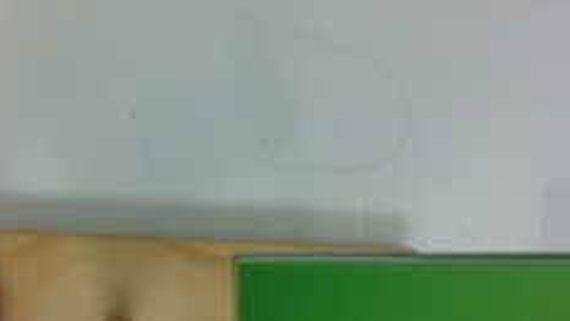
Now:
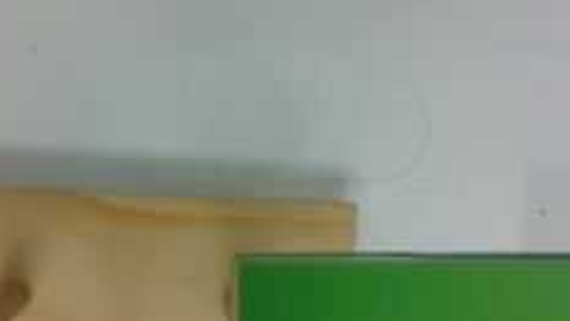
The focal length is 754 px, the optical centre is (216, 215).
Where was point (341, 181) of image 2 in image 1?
[401, 229]
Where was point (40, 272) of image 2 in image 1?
[141, 310]
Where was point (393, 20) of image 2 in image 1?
[446, 87]
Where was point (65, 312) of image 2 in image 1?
out of view
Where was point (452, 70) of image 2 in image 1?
[498, 130]
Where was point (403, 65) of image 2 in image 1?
[454, 126]
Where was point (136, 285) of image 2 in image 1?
[224, 320]
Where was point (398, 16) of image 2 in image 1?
[451, 83]
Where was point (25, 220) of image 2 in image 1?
[129, 265]
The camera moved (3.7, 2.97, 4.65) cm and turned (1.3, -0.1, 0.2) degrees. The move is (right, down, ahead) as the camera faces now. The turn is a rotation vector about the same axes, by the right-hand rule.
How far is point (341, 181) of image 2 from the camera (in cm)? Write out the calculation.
Same point in image 1: (401, 229)
Lens distortion: small
Corrected for the turn = (401, 229) rotated by (-1.3, 0.1, -0.2) degrees = (403, 245)
Parallax in y = 245 - 181 = 64 px
Pixels from centre = 245 - 215 = 30 px
Depth = (focal length · move down - pixels from centre · move ahead) / parallax = (754 · 2.97 - 30 · 4.65) / 64 = (2239.38 - 139.5) / 64 = 2099.88 / 64 = 32.8 cm
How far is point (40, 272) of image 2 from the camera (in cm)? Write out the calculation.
Same point in image 1: (141, 310)
Lens distortion: small
Corrected for the turn = (141, 310) rotated by (-1.3, 0.1, -0.2) degrees = (142, 328)
Parallax in x = 142 - 40 = 102 px
Pixels from centre = 142 - 216 = -74 px
Depth = (focal length · move right - pixels from centre · move ahead) / parallax = (754 · 3.7 - (-74) · 4.65) / 102 = (2789.8 - (-344.1)) / 102 = 3133.9 / 102 = 30.7 cm
